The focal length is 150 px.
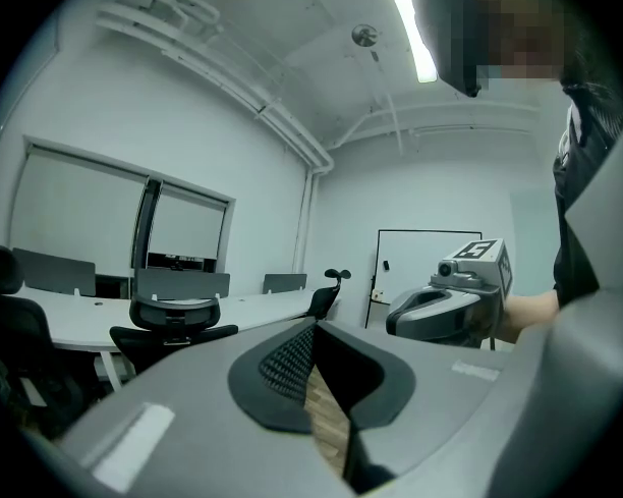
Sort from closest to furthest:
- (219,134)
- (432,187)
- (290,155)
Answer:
(219,134)
(432,187)
(290,155)

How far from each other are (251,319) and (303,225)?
1.655 m

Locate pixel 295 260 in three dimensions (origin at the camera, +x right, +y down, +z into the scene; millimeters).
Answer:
(-241, 171, 2325)

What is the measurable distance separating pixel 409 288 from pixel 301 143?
2293mm

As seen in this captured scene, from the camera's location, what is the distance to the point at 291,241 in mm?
2264

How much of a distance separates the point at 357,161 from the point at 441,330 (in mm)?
2770

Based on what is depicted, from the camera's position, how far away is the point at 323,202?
8.338ft

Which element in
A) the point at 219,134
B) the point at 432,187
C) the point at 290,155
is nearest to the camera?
the point at 219,134

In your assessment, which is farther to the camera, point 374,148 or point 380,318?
point 374,148

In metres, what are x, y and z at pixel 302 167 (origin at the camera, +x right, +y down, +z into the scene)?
(-0.146, -1.356, 2.363)

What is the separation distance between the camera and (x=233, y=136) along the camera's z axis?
1.370 metres

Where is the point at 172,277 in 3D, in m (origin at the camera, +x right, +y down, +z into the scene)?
(-1.122, 0.239, 0.989)

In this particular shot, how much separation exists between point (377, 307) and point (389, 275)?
0.446 m

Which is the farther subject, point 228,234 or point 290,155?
point 290,155

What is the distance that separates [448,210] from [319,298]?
1.958 metres

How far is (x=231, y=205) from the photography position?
152.4cm

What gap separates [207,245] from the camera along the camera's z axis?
1.446 m

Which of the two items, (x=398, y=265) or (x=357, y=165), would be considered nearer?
(x=398, y=265)

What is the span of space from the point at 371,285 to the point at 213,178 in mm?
2251

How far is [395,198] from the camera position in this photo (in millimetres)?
1939

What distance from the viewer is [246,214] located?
5.357ft

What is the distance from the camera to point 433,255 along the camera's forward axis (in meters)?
1.463

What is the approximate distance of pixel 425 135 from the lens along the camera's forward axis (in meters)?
1.748
